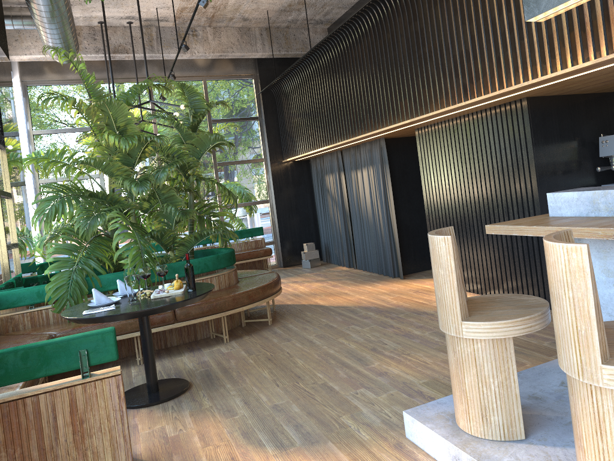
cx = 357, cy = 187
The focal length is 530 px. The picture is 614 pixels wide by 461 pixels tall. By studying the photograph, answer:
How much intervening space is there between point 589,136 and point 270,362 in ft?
12.3

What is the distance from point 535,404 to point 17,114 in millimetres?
8867

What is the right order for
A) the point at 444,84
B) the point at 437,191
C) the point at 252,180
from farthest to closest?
the point at 252,180
the point at 437,191
the point at 444,84

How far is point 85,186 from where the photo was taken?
910 cm

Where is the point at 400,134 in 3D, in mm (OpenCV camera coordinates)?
(602, -743, 7455)

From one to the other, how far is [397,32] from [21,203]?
4.41 m

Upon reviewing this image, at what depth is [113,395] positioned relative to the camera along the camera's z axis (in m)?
2.65

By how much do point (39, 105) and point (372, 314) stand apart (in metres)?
6.87

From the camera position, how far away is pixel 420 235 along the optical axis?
26.2 feet

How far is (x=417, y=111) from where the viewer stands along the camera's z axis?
19.3 ft

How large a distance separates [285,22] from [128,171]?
469 centimetres

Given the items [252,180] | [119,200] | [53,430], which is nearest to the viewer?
[53,430]

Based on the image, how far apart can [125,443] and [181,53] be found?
7.51 metres

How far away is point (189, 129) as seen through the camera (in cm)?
619

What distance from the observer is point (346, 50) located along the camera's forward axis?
7222mm

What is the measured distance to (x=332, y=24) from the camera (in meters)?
9.93

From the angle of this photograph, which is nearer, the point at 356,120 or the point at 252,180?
the point at 356,120

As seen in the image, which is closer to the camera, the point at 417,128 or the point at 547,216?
the point at 547,216

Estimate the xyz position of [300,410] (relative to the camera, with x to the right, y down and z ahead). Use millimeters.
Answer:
(-372, 1445, 3453)

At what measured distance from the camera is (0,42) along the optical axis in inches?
216

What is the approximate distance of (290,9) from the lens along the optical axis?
8894 millimetres

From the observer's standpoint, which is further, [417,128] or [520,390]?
[417,128]

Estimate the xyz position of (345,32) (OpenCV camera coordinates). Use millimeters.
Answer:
(-173, -2078, 7110)
